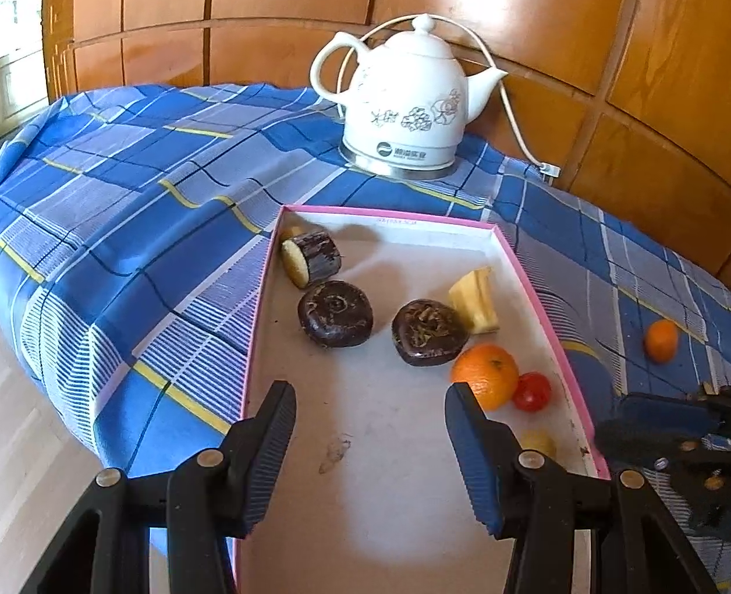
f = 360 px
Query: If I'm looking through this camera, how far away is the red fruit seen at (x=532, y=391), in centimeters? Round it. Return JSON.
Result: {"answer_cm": 19}
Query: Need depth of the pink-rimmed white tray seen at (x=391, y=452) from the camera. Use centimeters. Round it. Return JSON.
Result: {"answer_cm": 18}
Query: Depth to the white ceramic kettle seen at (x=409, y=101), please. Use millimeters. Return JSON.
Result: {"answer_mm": 343}
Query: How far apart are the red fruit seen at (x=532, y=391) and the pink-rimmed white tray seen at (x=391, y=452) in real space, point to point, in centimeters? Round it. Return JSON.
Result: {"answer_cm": 9}
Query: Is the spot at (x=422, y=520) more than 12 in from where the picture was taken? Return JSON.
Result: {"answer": false}
